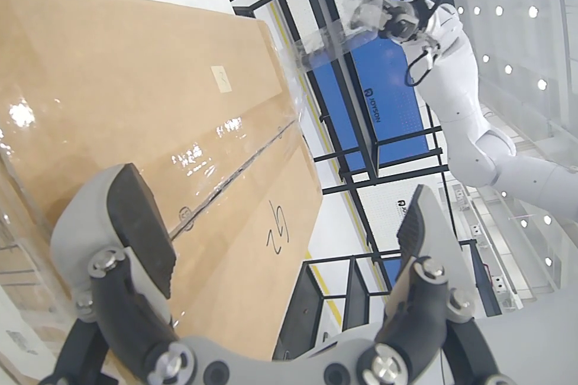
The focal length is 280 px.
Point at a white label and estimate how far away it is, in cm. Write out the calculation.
Position in the image: (219, 70)
Edge pixels: (216, 65), (227, 92)
Size in pixels = sqrt((227 - 216)^2 + (92 - 65)^2) = 29 px
True size ≈ 2.1 cm
Depth = focal length * true size / size in pixels = 280 * 2.1 / 29 = 20.3 cm
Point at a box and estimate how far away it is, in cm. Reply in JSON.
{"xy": [40, 87], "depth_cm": 9.3}
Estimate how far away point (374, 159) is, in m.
1.103
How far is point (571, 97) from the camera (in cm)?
359.1
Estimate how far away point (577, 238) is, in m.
3.464
